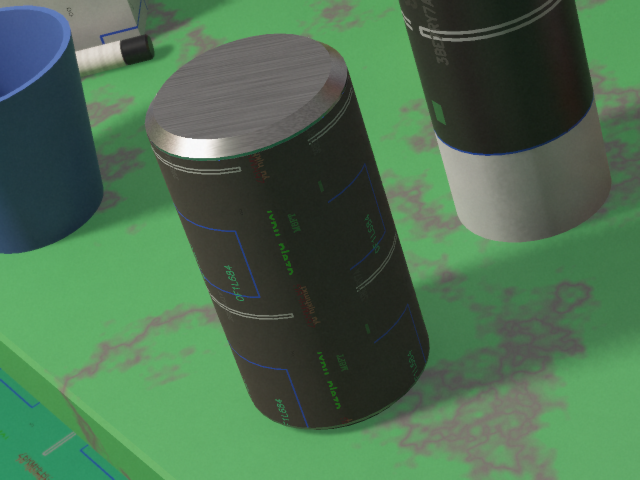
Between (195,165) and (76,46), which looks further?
(76,46)

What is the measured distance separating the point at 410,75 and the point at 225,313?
0.724ft

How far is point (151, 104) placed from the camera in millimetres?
549

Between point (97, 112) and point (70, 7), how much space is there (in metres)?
0.062

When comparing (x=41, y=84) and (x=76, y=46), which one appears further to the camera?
(x=76, y=46)

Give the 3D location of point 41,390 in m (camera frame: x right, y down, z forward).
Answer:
(-0.108, 0.058, 0.674)

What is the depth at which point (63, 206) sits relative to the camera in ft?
2.352

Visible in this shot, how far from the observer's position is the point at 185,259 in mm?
690

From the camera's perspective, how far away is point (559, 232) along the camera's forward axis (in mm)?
639

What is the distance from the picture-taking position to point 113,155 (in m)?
0.768

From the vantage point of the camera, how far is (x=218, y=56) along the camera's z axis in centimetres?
55.9

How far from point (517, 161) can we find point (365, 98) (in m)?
0.144

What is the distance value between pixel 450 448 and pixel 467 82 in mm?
128

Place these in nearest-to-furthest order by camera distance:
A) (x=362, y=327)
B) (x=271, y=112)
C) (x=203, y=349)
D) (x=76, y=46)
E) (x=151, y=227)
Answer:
1. (x=271, y=112)
2. (x=362, y=327)
3. (x=203, y=349)
4. (x=151, y=227)
5. (x=76, y=46)

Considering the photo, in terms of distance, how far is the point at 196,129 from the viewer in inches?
20.73

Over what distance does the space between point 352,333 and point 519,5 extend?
0.410ft

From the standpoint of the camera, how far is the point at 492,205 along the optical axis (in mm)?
635

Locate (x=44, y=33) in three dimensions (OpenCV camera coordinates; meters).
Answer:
(-0.116, -0.087, 0.730)

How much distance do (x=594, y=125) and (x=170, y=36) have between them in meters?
0.278

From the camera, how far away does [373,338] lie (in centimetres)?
56.7

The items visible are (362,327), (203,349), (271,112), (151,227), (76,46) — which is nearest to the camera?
(271,112)

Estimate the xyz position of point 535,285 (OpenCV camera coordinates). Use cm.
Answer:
(7.7, 1.6, 62.0)

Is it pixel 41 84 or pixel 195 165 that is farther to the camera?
pixel 41 84
